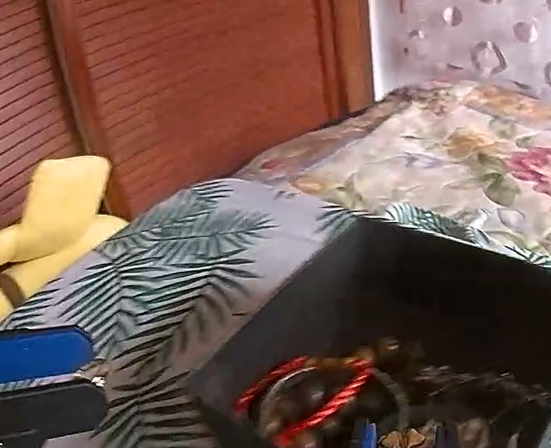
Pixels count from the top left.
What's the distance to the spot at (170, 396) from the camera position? approx. 254 mm
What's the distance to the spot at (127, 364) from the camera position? approx. 284 mm
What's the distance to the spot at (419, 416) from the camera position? approx. 184 mm
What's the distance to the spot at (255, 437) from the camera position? approx. 158 mm
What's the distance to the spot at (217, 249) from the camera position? approx. 367 mm
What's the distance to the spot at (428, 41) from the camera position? approx. 2057 mm
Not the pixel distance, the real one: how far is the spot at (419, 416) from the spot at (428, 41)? approx. 2164 mm
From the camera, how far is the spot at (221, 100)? approx. 1100 mm
